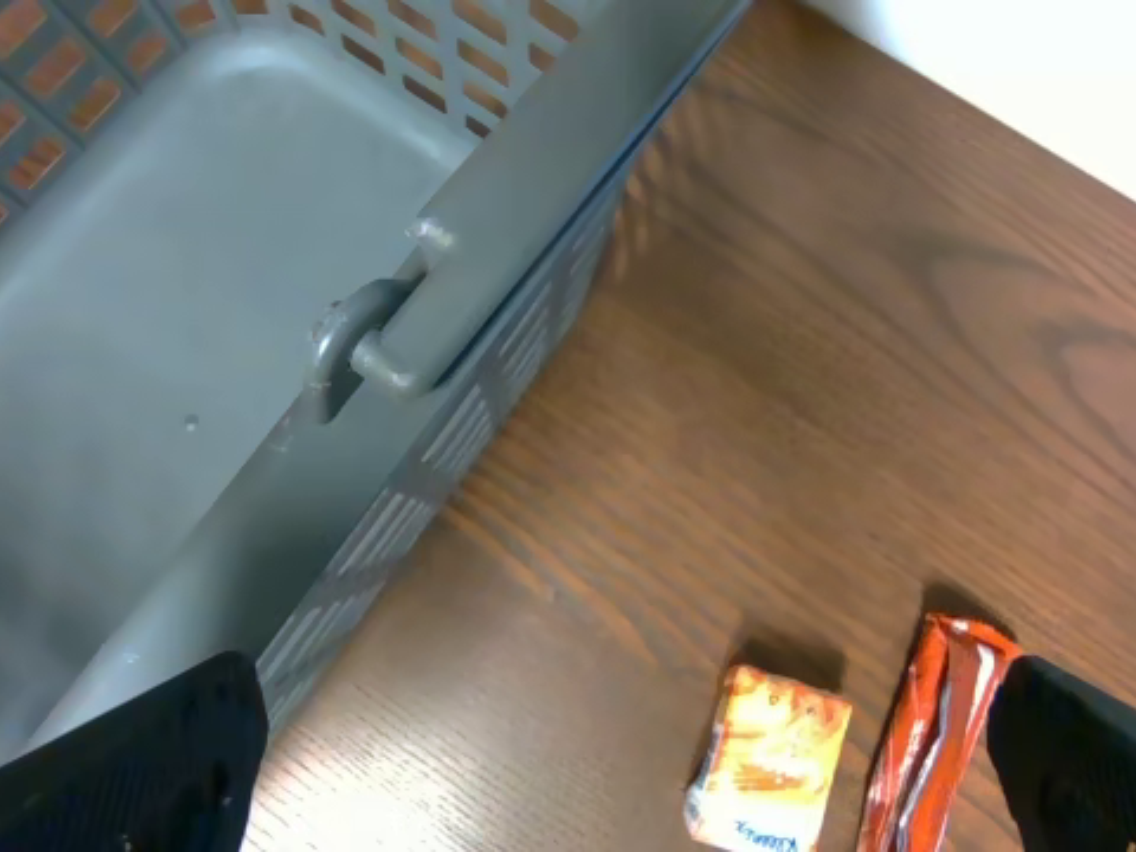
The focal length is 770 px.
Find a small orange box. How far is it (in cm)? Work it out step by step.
Location: (770, 756)
Opposite edges: (707, 749), (832, 783)
Apparent span = √((832 - 707)² + (783 - 749)²) = 130 px
Actual span ≈ 5.5 cm
Depth = focal length · actual span / apparent span = 770 · 5.5 / 130 = 32.6 cm
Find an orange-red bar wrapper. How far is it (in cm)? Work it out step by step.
Location: (928, 734)
Opposite edges: (888, 725), (973, 754)
Apparent span = √((973 - 888)² + (754 - 725)²) = 90 px
Actual span ≈ 3.9 cm
Depth = focal length · actual span / apparent span = 770 · 3.9 / 90 = 33.4 cm
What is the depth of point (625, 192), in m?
0.40
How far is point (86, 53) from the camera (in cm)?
34.0
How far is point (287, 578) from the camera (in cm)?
15.5
